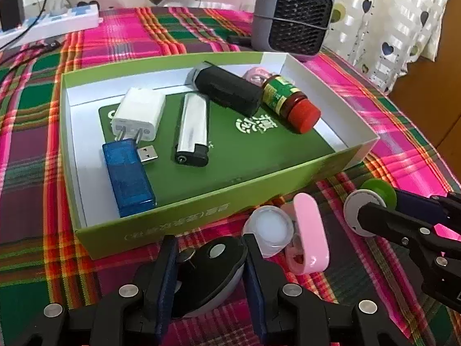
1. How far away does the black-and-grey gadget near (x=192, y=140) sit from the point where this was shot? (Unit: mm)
176 mm
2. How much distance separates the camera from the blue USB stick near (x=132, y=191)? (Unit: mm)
136 mm
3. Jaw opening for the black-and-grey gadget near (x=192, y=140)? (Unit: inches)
0.8 in
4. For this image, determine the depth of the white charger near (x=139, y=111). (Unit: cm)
17.4 cm
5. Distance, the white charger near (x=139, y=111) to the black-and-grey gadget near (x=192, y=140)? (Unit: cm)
4.4 cm
